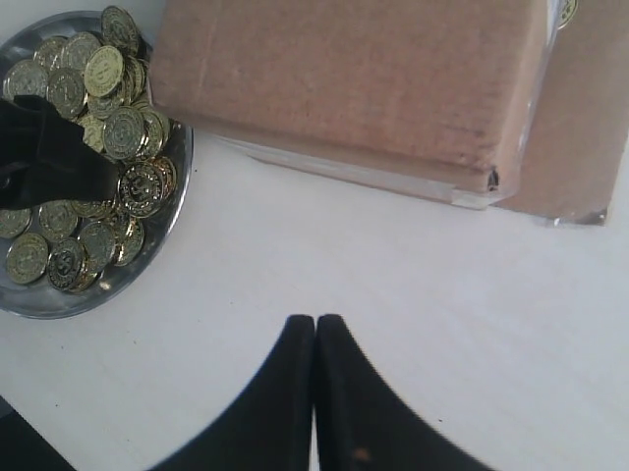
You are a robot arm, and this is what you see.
Q: How much is the distance from the spot at pixel (626, 311) to the spot at pixel (112, 81) (centimeters)?
A: 31.5 centimeters
Q: In this photo, does the spot at pixel (56, 274) lie less than 70 centimeters from the point the shot was taken from? Yes or no?
A: Yes
Q: Along the viewing direction, how far away is the spot at pixel (513, 259) (centimeters)?
A: 23.6 centimeters
Q: Say the depth of the spot at pixel (505, 199). [centimeters]
A: 23.9 centimeters
Q: depth of the spot at pixel (626, 311)
[centimeters]
A: 21.9 centimeters
Q: farther from camera: the spot at pixel (307, 428) or the spot at pixel (112, 81)?
A: The spot at pixel (112, 81)
Q: From the camera, how far is the spot at pixel (211, 167) (centimeters)?
A: 29.4 centimeters
